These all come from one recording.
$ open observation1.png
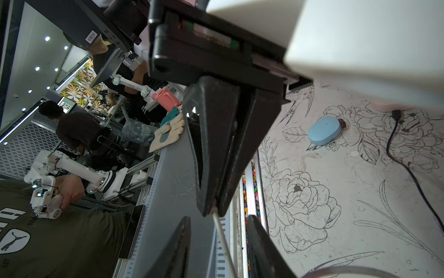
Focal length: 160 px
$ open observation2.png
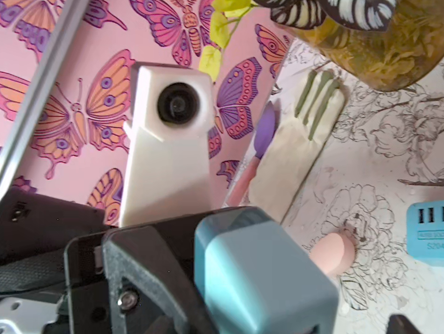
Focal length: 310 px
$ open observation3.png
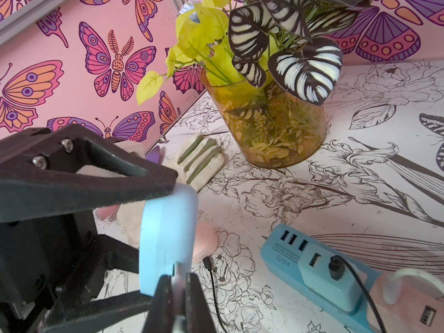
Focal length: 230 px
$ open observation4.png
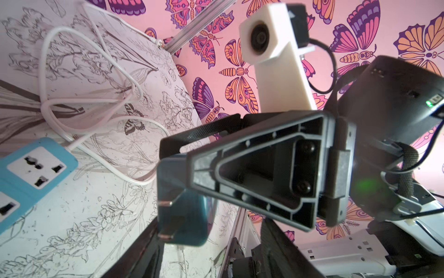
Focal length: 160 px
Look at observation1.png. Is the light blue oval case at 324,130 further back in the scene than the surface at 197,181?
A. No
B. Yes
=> B. Yes
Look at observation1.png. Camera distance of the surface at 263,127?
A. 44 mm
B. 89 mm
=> B. 89 mm
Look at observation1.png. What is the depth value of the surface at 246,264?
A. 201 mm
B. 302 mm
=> B. 302 mm
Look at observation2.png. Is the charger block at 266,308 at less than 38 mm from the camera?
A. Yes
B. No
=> B. No
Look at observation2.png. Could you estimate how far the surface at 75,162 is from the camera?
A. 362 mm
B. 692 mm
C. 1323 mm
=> B. 692 mm
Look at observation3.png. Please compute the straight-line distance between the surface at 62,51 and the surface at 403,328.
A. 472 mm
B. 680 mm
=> B. 680 mm
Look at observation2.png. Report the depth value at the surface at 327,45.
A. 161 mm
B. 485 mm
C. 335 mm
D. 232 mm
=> C. 335 mm
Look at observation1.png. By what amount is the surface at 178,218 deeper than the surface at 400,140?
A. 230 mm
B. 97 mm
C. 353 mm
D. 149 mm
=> A. 230 mm
